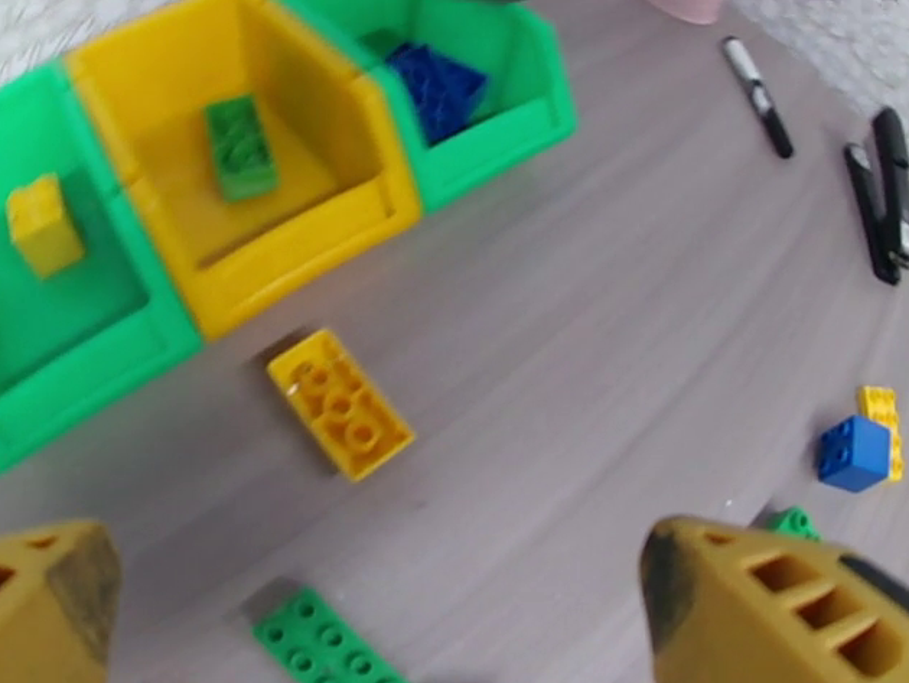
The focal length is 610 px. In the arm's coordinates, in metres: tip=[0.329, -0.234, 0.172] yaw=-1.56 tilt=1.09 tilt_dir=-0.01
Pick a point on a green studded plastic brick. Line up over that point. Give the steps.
Green studded plastic brick: pixel (325, 656)
Where the gripper would land: (350, 610)
Offset right in the picture: about -0.010 m
Offset up in the picture: about -0.021 m
Picture right, in the arm's axes = (cos(yaw), sin(yaw)) = (cos(-1.56), sin(-1.56)) = (0.011, -1.000)
Picture up, in the arm's axes = (-sin(yaw), cos(yaw)) = (1.000, 0.011)
Move = offset right * picture right + offset up * picture up = -0.010 * (0.011, -1.000) + (-0.021) * (1.000, 0.011) = (-0.021, 0.010) m
Target = tip + move = (0.329, -0.234) + (-0.021, 0.010) = (0.308, -0.224) m
Distance to move = sqrt((-0.021)^2 + 0.010^2) = 0.023 m
Lined up to begin with (within 0.02 m)? 0.023 >= 0.02, so no
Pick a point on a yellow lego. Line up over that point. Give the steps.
Yellow lego: pixel (329, 390)
Where the gripper would land: (350, 610)
Offset right in the picture: about -0.011 m
Offset up in the picture: about 0.094 m
Picture right, in the arm's axes = (cos(yaw), sin(yaw)) = (cos(-1.56), sin(-1.56)) = (0.011, -1.000)
Picture up, in the arm's axes = (-sin(yaw), cos(yaw)) = (1.000, 0.011)
Move = offset right * picture right + offset up * picture up = -0.011 * (0.011, -1.000) + 0.094 * (1.000, 0.011) = (0.094, 0.012) m
Target = tip + move = (0.329, -0.234) + (0.094, 0.012) = (0.423, -0.222) m
Distance to move = sqrt(0.094^2 + 0.012^2) = 0.095 m
Lined up to begin with (within 0.02 m)? 0.095 >= 0.02, so no
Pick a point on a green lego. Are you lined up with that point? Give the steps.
Green lego: pixel (240, 156)
Where the gripper would land: (350, 610)
Offset right in the picture: about -0.064 m
Offset up in the picture: about 0.223 m
Picture right, in the arm's axes = (cos(yaw), sin(yaw)) = (cos(-1.56), sin(-1.56)) = (0.011, -1.000)
Picture up, in the arm's axes = (-sin(yaw), cos(yaw)) = (1.000, 0.011)
Move = offset right * picture right + offset up * picture up = -0.064 * (0.011, -1.000) + 0.223 * (1.000, 0.011) = (0.222, 0.066) m
Target = tip + move = (0.329, -0.234) + (0.222, 0.066) = (0.551, -0.168) m
Distance to move = sqrt(0.222^2 + 0.066^2) = 0.232 m
Lined up (within 0.02 m)? 0.232 >= 0.02, so no
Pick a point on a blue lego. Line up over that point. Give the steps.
Blue lego: pixel (853, 451)
Where the gripper would land: (350, 610)
Offset right in the picture: about 0.265 m
Offset up in the picture: about 0.038 m
Picture right, in the arm's axes = (cos(yaw), sin(yaw)) = (cos(-1.56), sin(-1.56)) = (0.011, -1.000)
Picture up, in the arm's axes = (-sin(yaw), cos(yaw)) = (1.000, 0.011)
Move = offset right * picture right + offset up * picture up = 0.265 * (0.011, -1.000) + 0.038 * (1.000, 0.011) = (0.041, -0.265) m
Target = tip + move = (0.329, -0.234) + (0.041, -0.265) = (0.370, -0.499) m
Distance to move = sqrt(0.041^2 + (-0.265)^2) = 0.268 m
Lined up to begin with (within 0.02 m)? 0.268 >= 0.02, so no
